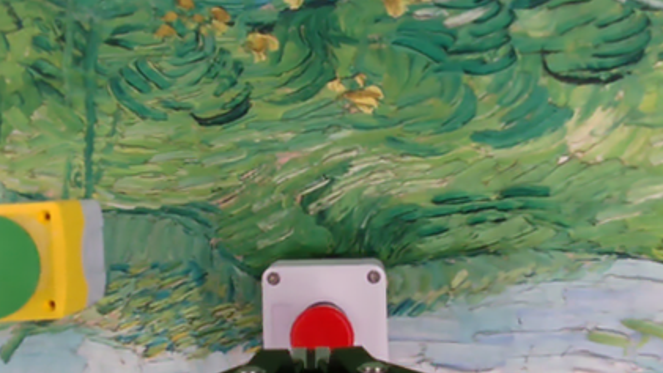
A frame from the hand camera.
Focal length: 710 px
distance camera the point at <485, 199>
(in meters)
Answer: 0.47 meters
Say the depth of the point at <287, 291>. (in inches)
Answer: 16 inches
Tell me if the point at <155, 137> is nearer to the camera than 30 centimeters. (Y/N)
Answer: N
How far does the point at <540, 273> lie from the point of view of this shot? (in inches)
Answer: 19 inches
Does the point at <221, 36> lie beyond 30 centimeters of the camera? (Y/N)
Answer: Y
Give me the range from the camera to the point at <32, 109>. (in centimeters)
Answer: 49 centimeters
